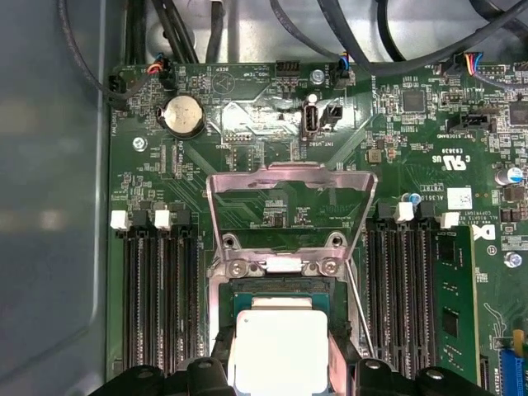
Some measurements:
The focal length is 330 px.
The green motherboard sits 17 cm from the camera.
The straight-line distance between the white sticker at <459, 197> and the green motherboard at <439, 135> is 3 cm.
